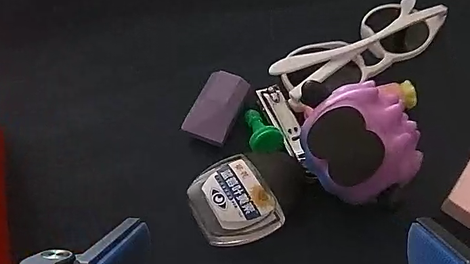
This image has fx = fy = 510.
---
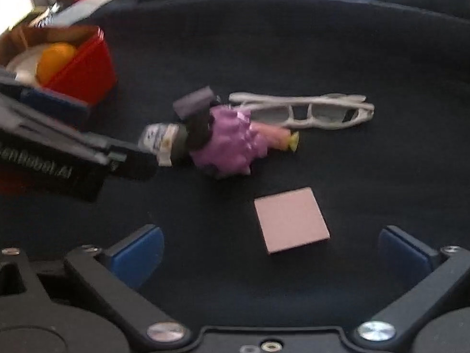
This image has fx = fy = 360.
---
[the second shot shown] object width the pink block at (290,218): 42 mm
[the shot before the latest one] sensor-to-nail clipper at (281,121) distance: 250 mm
